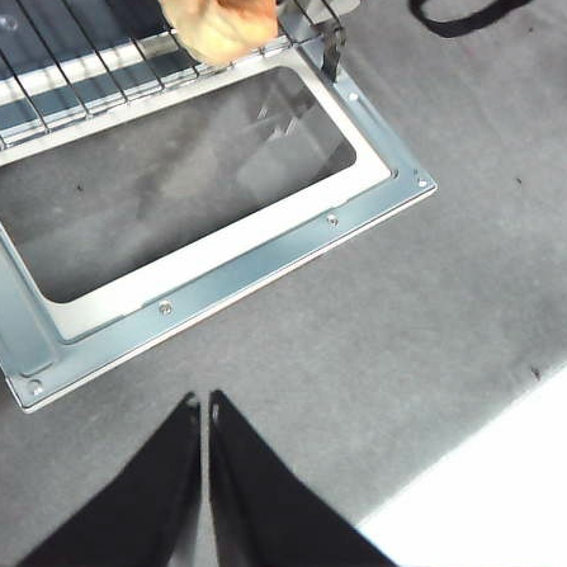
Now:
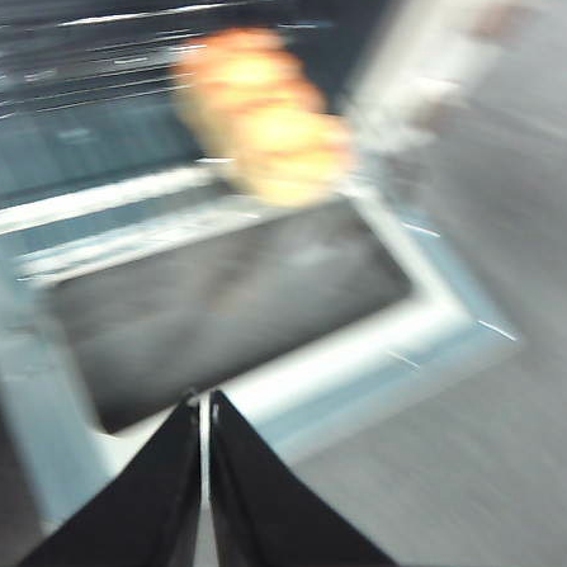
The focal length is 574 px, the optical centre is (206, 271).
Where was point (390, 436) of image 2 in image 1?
[325, 289]
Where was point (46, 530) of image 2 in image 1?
[16, 392]
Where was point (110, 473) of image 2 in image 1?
[66, 336]
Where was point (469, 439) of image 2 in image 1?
[398, 286]
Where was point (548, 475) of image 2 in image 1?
[468, 311]
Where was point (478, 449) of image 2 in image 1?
[406, 294]
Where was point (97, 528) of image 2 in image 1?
on the gripper
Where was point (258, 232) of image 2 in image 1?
[195, 108]
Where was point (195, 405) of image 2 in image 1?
on the gripper
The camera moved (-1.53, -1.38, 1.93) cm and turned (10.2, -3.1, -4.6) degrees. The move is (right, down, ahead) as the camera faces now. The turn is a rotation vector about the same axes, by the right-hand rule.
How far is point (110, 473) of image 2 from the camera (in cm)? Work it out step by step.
In image 1: (66, 336)
Lens distortion: small
Corrected for the turn = (66, 336) rotated by (-10.2, 3.1, 4.6) degrees = (85, 431)
Parallax in y = 431 - 473 = -42 px
Pixels from centre = 431 - 271 = 160 px
Depth = (focal length * move down - pixels from centre * move ahead) / parallax = (574 * (-1.38) - 160 * 1.93) / (-42) = (-792.12 - 308.8) / (-42) = -1100.92 / (-42) = 26.2 cm
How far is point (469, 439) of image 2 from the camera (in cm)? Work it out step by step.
In image 1: (398, 286)
Lens distortion: small
Corrected for the turn = (398, 286) rotated by (-10.2, 3.1, 4.6) degrees = (432, 409)
Parallax in x = 432 - 469 = -37 px
Pixels from centre = 432 - 206 = 226 px
Depth = (focal length * move right - pixels from centre * move ahead) / parallax = (574 * (-1.53) - 226 * 1.93) / (-37) = (-878.22 - 436.18) / (-37) = -1314.4 / (-37) = 35.5 cm
